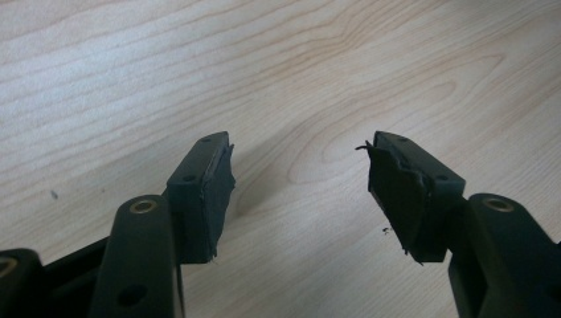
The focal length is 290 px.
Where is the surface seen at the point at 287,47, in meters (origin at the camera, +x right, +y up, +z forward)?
(0.004, 0.060, 0.153)

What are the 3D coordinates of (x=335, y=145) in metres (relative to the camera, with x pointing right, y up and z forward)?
(0.029, 0.008, 0.155)

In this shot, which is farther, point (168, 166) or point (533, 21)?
point (533, 21)

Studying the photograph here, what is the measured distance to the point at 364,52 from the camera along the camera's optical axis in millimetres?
166

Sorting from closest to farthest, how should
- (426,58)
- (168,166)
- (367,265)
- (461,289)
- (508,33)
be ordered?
1. (461,289)
2. (168,166)
3. (367,265)
4. (426,58)
5. (508,33)

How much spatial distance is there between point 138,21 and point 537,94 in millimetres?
256

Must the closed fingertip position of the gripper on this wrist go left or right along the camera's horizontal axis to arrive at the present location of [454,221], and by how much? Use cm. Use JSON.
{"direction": "right", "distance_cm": 3.6}

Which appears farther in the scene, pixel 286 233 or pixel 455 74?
pixel 455 74

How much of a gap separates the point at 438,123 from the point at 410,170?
0.366ft

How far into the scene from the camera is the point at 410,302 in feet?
0.52

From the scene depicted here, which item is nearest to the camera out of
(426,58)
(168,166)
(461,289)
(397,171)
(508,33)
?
(461,289)

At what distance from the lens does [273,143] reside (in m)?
0.15

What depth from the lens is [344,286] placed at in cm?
14.9

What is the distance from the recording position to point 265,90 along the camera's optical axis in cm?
14.8

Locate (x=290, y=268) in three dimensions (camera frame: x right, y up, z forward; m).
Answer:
(0.005, -0.054, 0.142)

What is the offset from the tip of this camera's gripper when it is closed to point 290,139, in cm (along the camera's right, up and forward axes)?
(-0.5, 1.2, 3.7)

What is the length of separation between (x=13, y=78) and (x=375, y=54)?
176mm

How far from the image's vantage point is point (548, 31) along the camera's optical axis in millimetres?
208

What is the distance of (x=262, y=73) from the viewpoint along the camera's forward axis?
0.15 meters

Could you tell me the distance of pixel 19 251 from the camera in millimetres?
61

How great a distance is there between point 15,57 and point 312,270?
0.16 meters

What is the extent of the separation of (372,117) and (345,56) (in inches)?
1.48

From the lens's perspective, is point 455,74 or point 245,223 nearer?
point 245,223

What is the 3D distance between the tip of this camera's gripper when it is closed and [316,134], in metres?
0.04

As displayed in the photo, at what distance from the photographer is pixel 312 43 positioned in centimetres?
15.7

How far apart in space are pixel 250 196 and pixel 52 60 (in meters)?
0.11

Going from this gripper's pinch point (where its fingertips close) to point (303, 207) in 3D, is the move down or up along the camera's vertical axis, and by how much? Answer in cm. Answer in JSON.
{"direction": "down", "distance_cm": 2.3}
